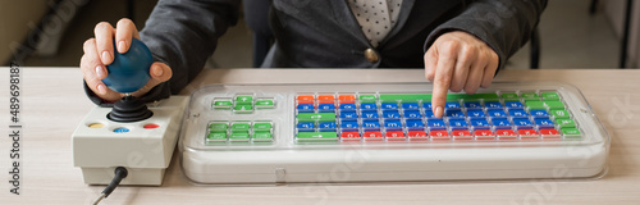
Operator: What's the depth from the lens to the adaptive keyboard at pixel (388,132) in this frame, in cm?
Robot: 119.1
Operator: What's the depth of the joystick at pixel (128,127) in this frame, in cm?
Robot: 115.5
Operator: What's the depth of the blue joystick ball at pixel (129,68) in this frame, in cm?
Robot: 116.0
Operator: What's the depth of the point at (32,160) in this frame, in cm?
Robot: 120.6
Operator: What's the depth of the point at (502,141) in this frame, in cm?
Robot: 118.4
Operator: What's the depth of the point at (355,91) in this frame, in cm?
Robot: 130.6
